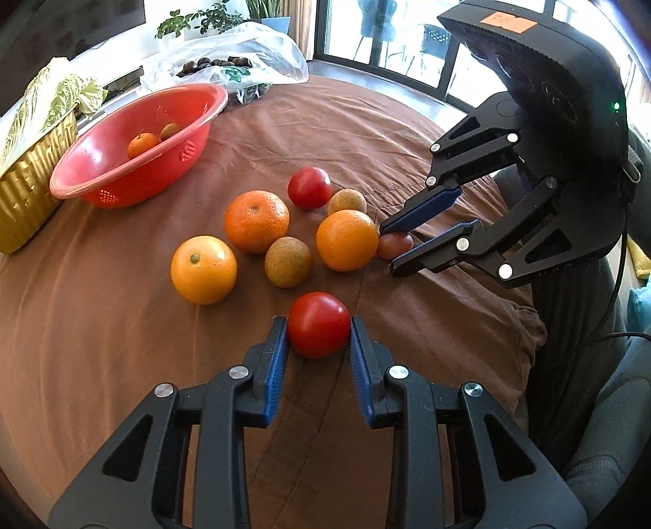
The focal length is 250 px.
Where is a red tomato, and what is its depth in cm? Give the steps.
Location: (318, 324)
Opposite edges: (318, 291), (318, 359)
Size in the image = 359 - 291 = 68 px
Physical size ≈ 3.1 cm
Distance from the camera = focal length * physical size / size in the image = 250 * 3.1 / 68 = 11.4 cm
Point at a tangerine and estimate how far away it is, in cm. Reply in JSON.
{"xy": [142, 145], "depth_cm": 19.4}
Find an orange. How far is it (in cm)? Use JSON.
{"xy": [347, 240], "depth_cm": 13.3}
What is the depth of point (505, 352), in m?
0.12
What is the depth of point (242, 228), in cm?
13.5
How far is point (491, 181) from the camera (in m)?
0.23
